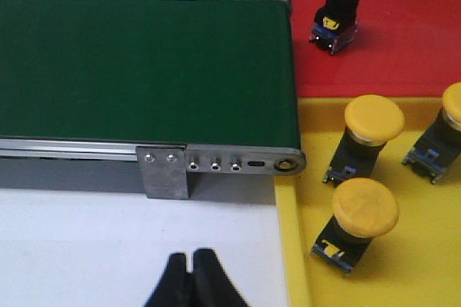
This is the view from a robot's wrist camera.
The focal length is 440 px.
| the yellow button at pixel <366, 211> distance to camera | 10 inches |
